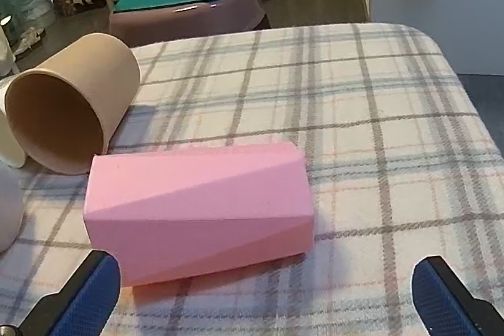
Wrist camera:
Ranking the objects by how close they appear to the image's bottom edge, closest first, does the brown paper cup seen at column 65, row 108 rank above the pink block seen at column 193, row 210?
Answer: No
Picture a shutter sliding down over the image from the top. Which gets covered first: the brown paper cup or the pink block seen at column 193, row 210?
Answer: The brown paper cup
Is the brown paper cup closer to the left or right edge of the photo?
Answer: Left
If I flick the brown paper cup sideways toward whichever left-or-right border of the image is farthest, does it go left or right?
Answer: Right
If a flash went off at the camera, which object would its light reach first, the brown paper cup or the pink block seen at column 193, row 210?
Answer: The pink block
